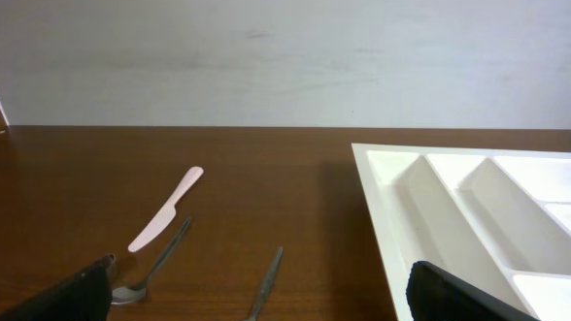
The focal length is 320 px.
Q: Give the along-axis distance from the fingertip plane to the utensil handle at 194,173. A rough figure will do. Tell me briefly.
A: Estimated 34 centimetres.
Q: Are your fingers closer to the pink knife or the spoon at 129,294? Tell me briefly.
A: Looks like the spoon.
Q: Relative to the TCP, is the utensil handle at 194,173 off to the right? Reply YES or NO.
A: NO
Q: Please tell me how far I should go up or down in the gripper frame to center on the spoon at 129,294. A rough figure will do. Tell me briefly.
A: Shift 15 centimetres down.
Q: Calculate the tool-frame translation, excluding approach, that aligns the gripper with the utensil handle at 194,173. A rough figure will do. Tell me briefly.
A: Move 10 centimetres to the left and 14 centimetres down.
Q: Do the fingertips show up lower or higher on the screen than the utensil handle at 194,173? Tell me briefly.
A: In the image, the fingertips appear lower than the utensil handle at 194,173.
